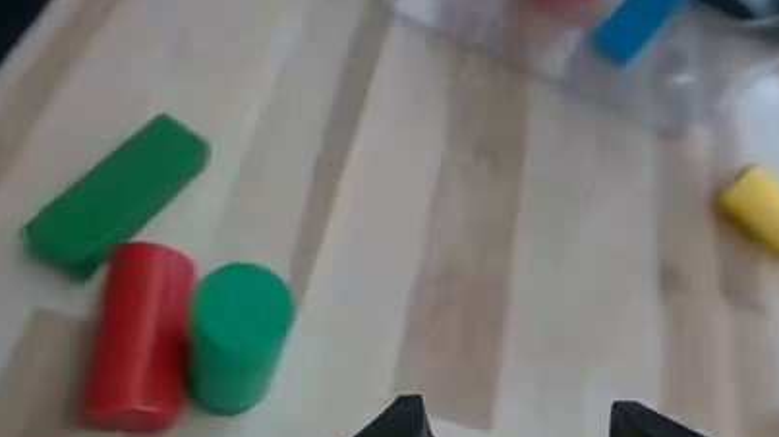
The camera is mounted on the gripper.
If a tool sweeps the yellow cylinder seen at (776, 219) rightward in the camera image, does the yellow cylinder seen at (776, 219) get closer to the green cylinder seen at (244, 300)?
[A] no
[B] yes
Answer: [A]
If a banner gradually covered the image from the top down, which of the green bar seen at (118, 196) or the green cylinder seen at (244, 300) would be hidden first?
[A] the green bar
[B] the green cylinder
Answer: [A]
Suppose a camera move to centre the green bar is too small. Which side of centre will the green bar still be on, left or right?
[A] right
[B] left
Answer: [B]
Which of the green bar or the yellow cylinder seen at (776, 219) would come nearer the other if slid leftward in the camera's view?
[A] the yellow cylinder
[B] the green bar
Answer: [A]
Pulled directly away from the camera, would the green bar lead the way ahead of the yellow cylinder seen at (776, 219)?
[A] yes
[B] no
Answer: [B]
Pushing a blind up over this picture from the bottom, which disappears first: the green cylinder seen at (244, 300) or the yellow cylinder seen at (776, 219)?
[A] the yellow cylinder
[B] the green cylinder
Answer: [B]
